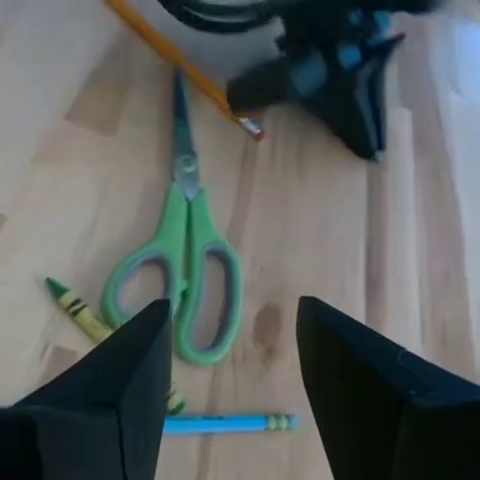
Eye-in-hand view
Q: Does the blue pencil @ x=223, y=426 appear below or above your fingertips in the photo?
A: In the photo, the blue pencil @ x=223, y=426 is below the fingertips.
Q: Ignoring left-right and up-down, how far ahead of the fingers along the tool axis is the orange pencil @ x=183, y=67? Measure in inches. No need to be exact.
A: Still 9 inches.
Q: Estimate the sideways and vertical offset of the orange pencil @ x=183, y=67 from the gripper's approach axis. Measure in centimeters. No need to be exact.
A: Move 2 centimeters to the left and 6 centimeters up.
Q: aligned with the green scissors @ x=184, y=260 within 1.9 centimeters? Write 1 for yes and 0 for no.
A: 0
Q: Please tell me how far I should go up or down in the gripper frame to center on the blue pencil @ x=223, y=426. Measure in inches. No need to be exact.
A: For the arm to point straight at the blue pencil @ x=223, y=426, its up/down shift in the gripper's frame is 4 inches down.
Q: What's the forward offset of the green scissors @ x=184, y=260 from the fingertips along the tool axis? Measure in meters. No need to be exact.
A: 0.13 meters in the pointing direction.
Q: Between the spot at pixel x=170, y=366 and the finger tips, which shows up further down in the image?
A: In the image, the spot at pixel x=170, y=366 appears further down.
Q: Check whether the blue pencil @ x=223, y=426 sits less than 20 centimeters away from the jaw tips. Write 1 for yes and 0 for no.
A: 1
